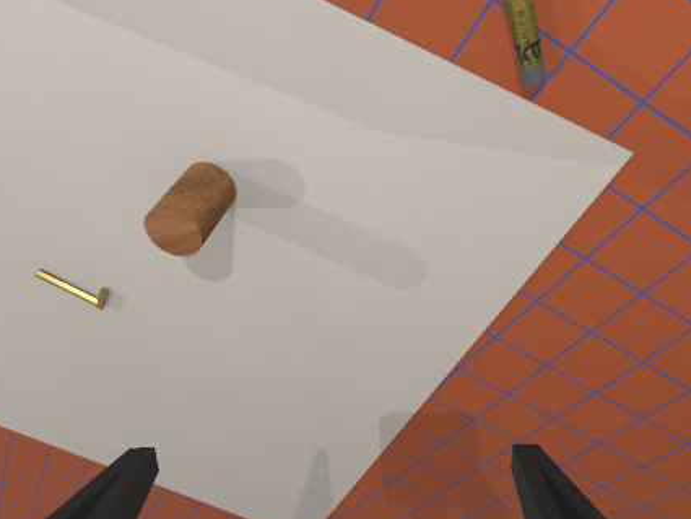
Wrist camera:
<question>depth of the spot at pixel (95, 389)
Answer in cm. Answer in a sentence.</question>
<answer>The distance from the camera to the spot at pixel (95, 389) is 46.7 centimeters.</answer>
<question>The hex key near (75, 290) is it farther from camera than the spot at pixel (171, 503)? Yes or no?</question>
<answer>no</answer>
<question>Depth of the spot at pixel (295, 168) from the viewer (cm)? Answer in a sentence.</question>
<answer>The spot at pixel (295, 168) lies at roughly 28.4 centimeters from the camera.</answer>
<question>Find the depth of the cylinder near (191, 209). Answer in cm. Answer in a sentence.</question>
<answer>The cylinder near (191, 209) has a depth from the camera of 26.7 centimeters.</answer>
<question>the depth at the pencil near (522, 21) (cm)? Answer in a sentence.</question>
<answer>The estimated depth of the pencil near (522, 21) from the camera is 20.7 centimeters.</answer>
<question>quick q: the spot at pixel (334, 248) under 40 centimeters from the cam? Yes or no?</question>
<answer>yes</answer>
<question>Tell me how far it is between the cylinder near (191, 209) and the hex key near (75, 290). Answer in cm. Answer in a sentence.</question>
<answer>Between the cylinder near (191, 209) and the hex key near (75, 290), the distance is 16.4 centimeters.</answer>
<question>What's the z-distance of the spot at pixel (498, 472) from the camera (cm)? Answer in a sentence.</question>
<answer>The distance between the camera and the spot at pixel (498, 472) comes out to 41.6 centimeters.</answer>
